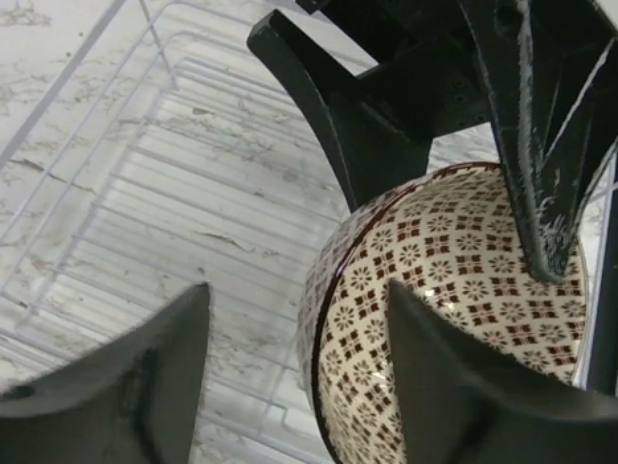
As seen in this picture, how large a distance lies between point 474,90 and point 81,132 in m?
0.366

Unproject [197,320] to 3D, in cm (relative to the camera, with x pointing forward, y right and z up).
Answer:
(13.0, -2.8, -2.2)

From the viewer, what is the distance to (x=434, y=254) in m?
0.204

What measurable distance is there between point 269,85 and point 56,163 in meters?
0.205

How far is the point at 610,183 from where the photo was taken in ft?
1.576

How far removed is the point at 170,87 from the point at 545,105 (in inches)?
15.43

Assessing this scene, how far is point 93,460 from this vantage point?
0.220 feet

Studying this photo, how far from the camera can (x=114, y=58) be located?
19.47 inches

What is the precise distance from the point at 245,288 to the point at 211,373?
0.070m

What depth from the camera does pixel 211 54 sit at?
0.506 meters

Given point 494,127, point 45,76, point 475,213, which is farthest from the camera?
point 45,76

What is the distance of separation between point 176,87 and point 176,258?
17.2cm

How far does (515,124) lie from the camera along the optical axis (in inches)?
6.17

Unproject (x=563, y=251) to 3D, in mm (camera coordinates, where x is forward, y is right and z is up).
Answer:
(166, 81, -6)

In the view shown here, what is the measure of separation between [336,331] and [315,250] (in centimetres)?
23.7

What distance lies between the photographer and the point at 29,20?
504 mm

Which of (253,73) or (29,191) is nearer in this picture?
(29,191)

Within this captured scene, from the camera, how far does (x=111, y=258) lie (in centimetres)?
41.4

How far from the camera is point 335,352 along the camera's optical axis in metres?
0.197

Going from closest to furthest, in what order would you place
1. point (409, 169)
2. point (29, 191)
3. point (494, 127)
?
point (494, 127), point (409, 169), point (29, 191)

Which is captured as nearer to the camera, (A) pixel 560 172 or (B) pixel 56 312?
(A) pixel 560 172

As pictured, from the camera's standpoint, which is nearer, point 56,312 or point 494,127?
point 494,127

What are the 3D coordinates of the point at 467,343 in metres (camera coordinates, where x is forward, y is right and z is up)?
(0.098, 0.030, -0.021)
